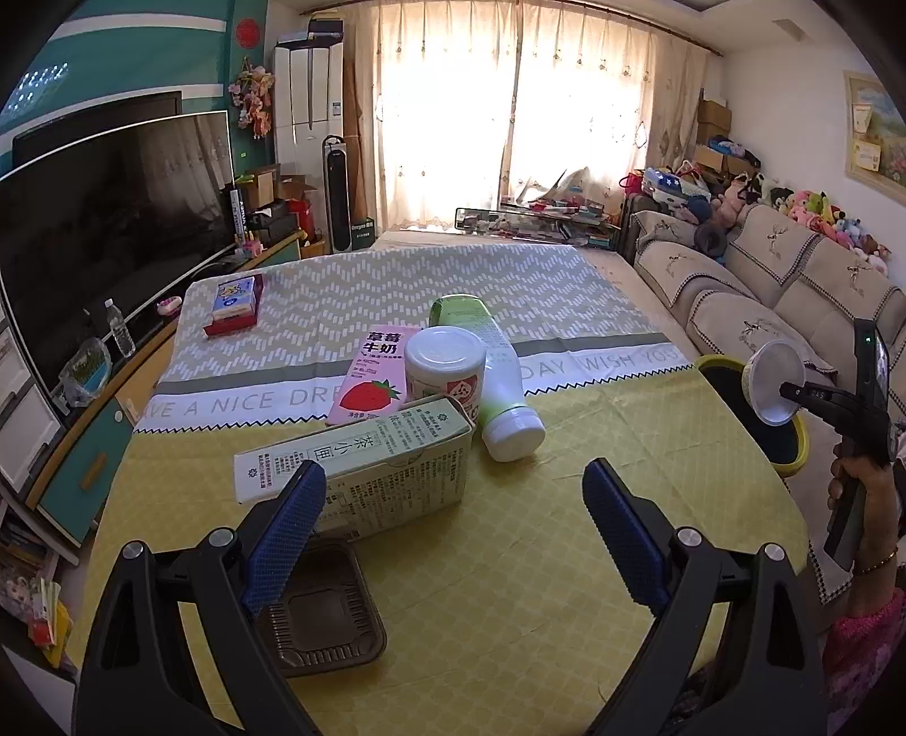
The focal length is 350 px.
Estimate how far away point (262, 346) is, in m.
0.333
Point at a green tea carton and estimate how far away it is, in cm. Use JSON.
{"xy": [368, 470], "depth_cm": 14.7}
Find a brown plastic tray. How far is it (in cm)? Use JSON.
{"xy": [323, 617], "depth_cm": 14.2}
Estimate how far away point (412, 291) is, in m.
0.434
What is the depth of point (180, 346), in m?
0.329
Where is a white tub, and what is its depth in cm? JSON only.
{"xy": [445, 368], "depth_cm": 18.1}
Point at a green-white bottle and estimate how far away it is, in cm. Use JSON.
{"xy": [499, 385], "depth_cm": 23.4}
